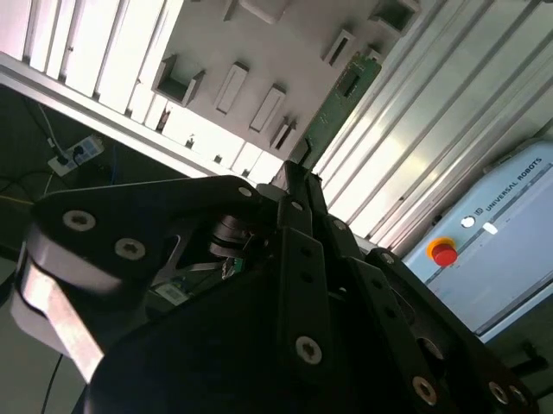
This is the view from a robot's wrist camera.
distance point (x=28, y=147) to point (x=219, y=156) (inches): 49
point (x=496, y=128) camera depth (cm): 41
